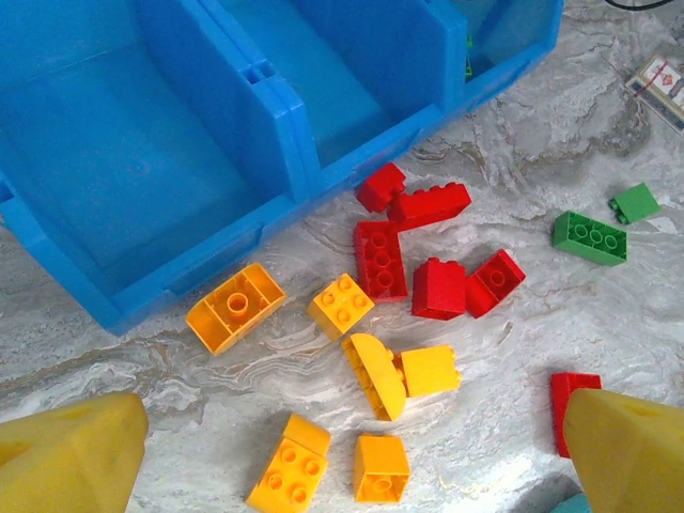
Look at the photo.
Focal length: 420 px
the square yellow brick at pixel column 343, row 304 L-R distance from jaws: 0.6 cm left.
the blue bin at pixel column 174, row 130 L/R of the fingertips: Left.
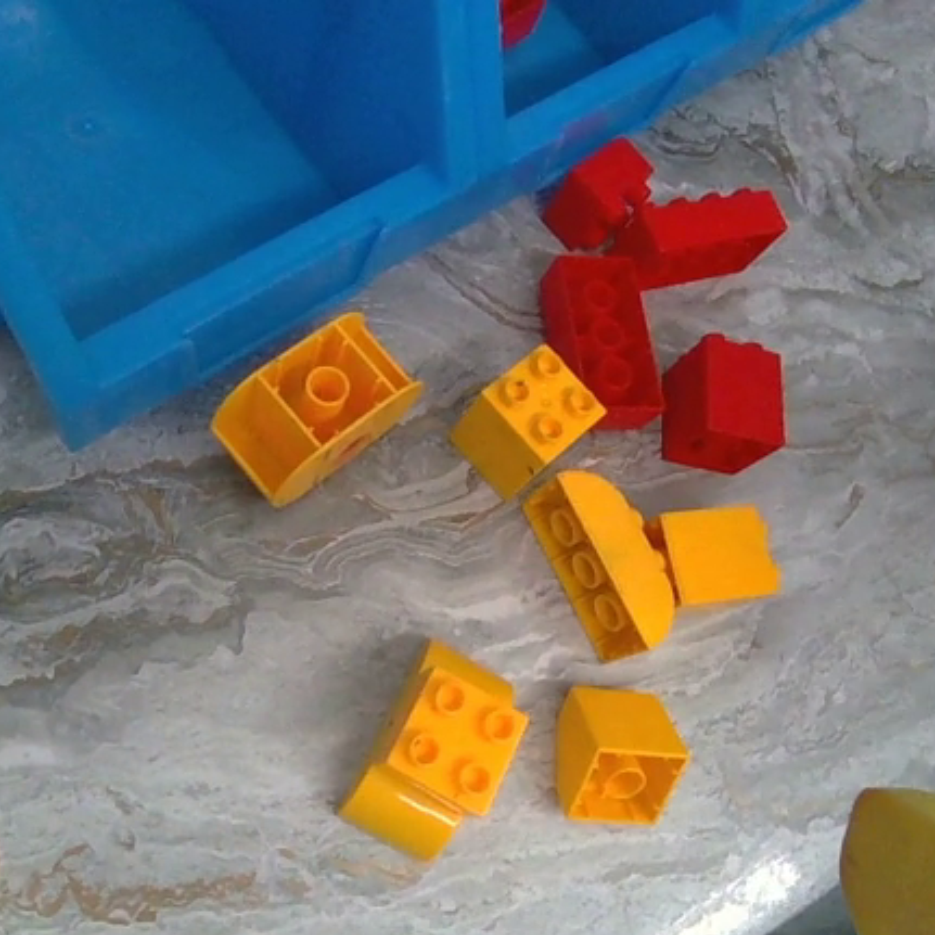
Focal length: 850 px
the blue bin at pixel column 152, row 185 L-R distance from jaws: 9.4 cm left.
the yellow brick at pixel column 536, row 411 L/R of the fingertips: Right.
